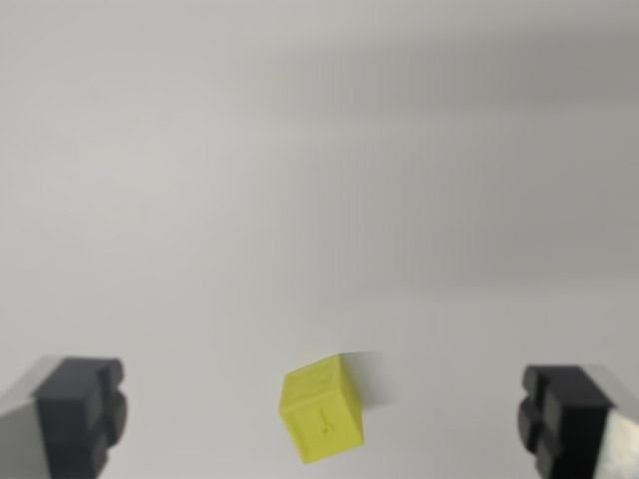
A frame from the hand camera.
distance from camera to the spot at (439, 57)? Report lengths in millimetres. Close to 381mm.
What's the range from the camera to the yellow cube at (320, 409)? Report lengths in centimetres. Maybe 40.3cm.
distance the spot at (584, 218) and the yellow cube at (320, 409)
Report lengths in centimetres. Approximately 26.4cm.
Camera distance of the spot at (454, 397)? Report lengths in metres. 0.459m from the camera.
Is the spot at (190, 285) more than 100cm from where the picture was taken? nope
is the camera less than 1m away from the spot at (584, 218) yep
